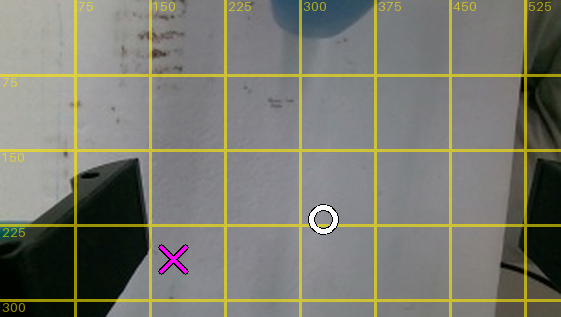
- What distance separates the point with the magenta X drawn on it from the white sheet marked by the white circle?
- around 10.1 cm
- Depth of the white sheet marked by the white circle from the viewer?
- around 26.1 cm
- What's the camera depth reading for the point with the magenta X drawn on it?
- around 26.1 cm
